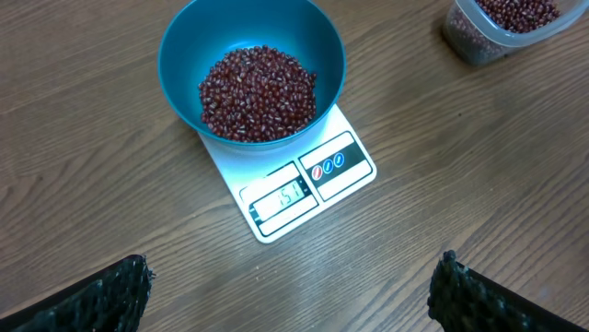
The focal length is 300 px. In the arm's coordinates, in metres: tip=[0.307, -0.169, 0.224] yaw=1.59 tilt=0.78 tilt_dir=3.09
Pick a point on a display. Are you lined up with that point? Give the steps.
Display: at (280, 195)
Going straight down, the gripper lands at: (280, 267)
Error right in the picture ~ -0.002 m
Error up in the picture ~ 0.072 m
Picture right, in the arm's axes = (cos(yaw), sin(yaw)) = (cos(1.59), sin(1.59)) = (-0.019, 1.000)
Picture up, in the arm's axes = (-sin(yaw), cos(yaw)) = (-1.000, -0.019)
Move = error right * picture right + error up * picture up = -0.002 * (-0.019, 1.000) + 0.072 * (-1.000, -0.019) = (-0.072, -0.003) m
Target = tip + move = (0.307, -0.169) + (-0.072, -0.003) = (0.235, -0.172) m
Length of the move = sqrt((-0.072)**2 + (-0.003)**2) = 0.072 m
Lined up (within 0.02 m)? 0.072 >= 0.02, so no
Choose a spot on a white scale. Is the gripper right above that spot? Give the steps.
White scale: at (354, 171)
Going straight down, the gripper lands at: (280, 267)
Error right in the picture ~ 0.080 m
Error up in the picture ~ 0.102 m
Picture right, in the arm's axes = (cos(yaw), sin(yaw)) = (cos(1.59), sin(1.59)) = (-0.019, 1.000)
Picture up, in the arm's axes = (-sin(yaw), cos(yaw)) = (-1.000, -0.019)
Move = error right * picture right + error up * picture up = 0.080 * (-0.019, 1.000) + 0.102 * (-1.000, -0.019) = (-0.104, 0.078) m
Target = tip + move = (0.307, -0.169) + (-0.104, 0.078) = (0.203, -0.091) m
Length of the move = sqrt((-0.104)**2 + 0.078**2) = 0.130 m
Lined up (within 0.02 m)? 0.130 >= 0.02, so no
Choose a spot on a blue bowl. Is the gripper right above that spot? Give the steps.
Blue bowl: at (184, 46)
Going straight down, the gripper lands at: (280, 267)
Error right in the picture ~ -0.100 m
Error up in the picture ~ 0.205 m
Picture right, in the arm's axes = (cos(yaw), sin(yaw)) = (cos(1.59), sin(1.59)) = (-0.019, 1.000)
Picture up, in the arm's axes = (-sin(yaw), cos(yaw)) = (-1.000, -0.019)
Move = error right * picture right + error up * picture up = -0.100 * (-0.019, 1.000) + 0.205 * (-1.000, -0.019) = (-0.203, -0.104) m
Target = tip + move = (0.307, -0.169) + (-0.203, -0.104) = (0.104, -0.273) m
Length of the move = sqrt((-0.203)**2 + (-0.104)**2) = 0.228 m
Lined up (within 0.02 m)? 0.228 >= 0.02, so no
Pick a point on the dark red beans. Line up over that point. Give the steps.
Dark red beans: at (258, 92)
Going straight down, the gripper lands at: (280, 267)
Error right in the picture ~ -0.028 m
Error up in the picture ~ 0.171 m
Picture right, in the arm's axes = (cos(yaw), sin(yaw)) = (cos(1.59), sin(1.59)) = (-0.019, 1.000)
Picture up, in the arm's axes = (-sin(yaw), cos(yaw)) = (-1.000, -0.019)
Move = error right * picture right + error up * picture up = -0.028 * (-0.019, 1.000) + 0.171 * (-1.000, -0.019) = (-0.170, -0.031) m
Target = tip + move = (0.307, -0.169) + (-0.170, -0.031) = (0.137, -0.200) m
Length of the move = sqrt((-0.170)**2 + (-0.031)**2) = 0.173 m
Lined up before the move (within 0.02 m)? 0.173 >= 0.02, so no
